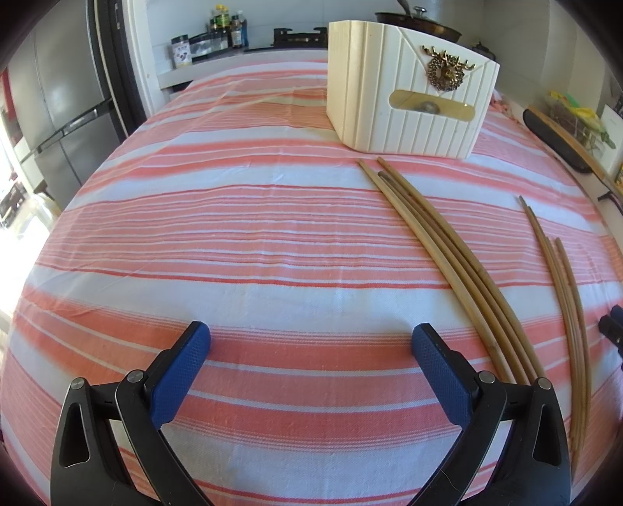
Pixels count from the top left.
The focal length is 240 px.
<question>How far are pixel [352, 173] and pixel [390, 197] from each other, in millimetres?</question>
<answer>40 millimetres</answer>
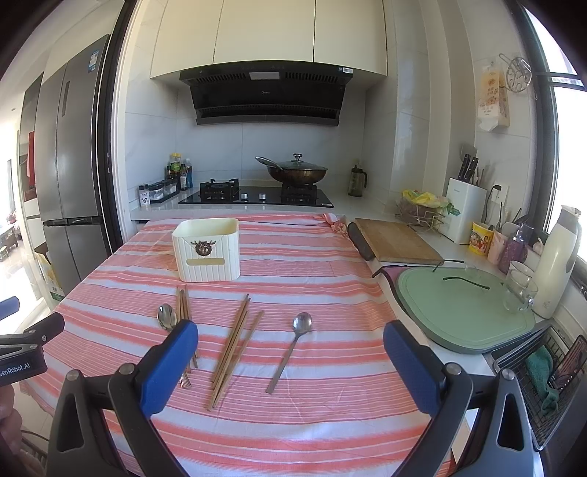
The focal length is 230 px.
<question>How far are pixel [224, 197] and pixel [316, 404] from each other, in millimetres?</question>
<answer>1064 millimetres</answer>
